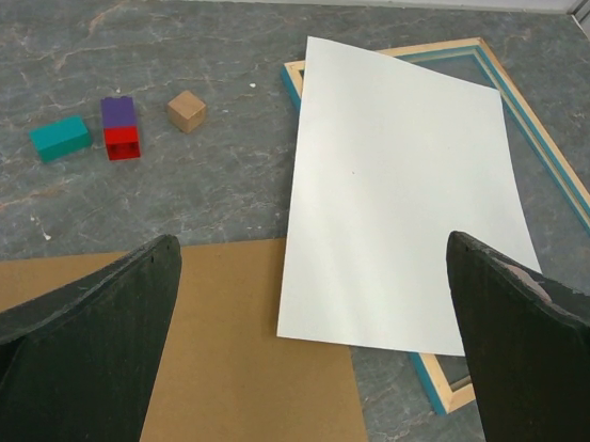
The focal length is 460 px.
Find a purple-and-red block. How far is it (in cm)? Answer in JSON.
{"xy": [116, 108], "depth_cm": 48.0}
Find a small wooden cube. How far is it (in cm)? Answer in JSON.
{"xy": [186, 108], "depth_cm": 50.5}
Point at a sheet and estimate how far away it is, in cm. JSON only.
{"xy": [405, 175], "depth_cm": 57.4}
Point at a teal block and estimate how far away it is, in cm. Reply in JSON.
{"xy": [60, 138], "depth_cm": 45.7}
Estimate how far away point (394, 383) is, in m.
0.449
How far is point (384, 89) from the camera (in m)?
0.634
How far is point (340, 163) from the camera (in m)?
0.556
